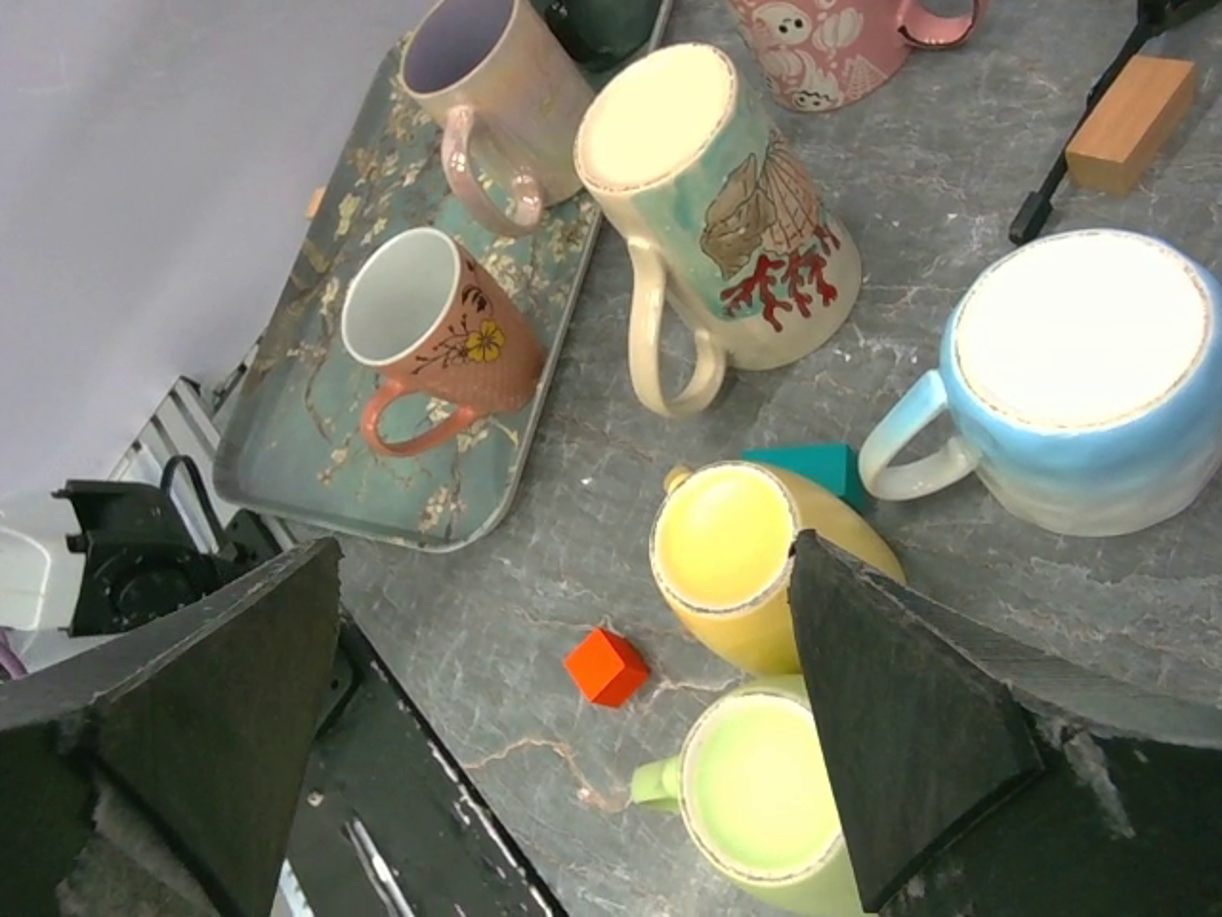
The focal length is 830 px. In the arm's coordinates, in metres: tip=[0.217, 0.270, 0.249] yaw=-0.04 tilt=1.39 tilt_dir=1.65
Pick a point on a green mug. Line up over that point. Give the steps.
Green mug: pixel (741, 782)
Spot straight below the gripper: (888, 730)
Offset right in the image ~ -0.024 m
Offset up in the image ~ -0.026 m
Image right, in the arm's axes = (cos(yaw), sin(yaw)) = (cos(-0.04), sin(-0.04)) = (0.999, -0.040)
Image up, in the arm's axes = (-sin(yaw), cos(yaw)) = (0.040, 0.999)
Move = offset right * image right + offset up * image up = -0.024 * (0.999, -0.040) + (-0.026) * (0.040, 0.999) = (-0.025, -0.025) m
Target = tip + move = (0.217, 0.270) + (-0.025, -0.025) = (0.192, 0.245) m
Distance to move = sqrt((-0.025)**2 + (-0.025)**2) = 0.035 m
Already lined up (within 0.02 m)? 0.035 >= 0.02, so no
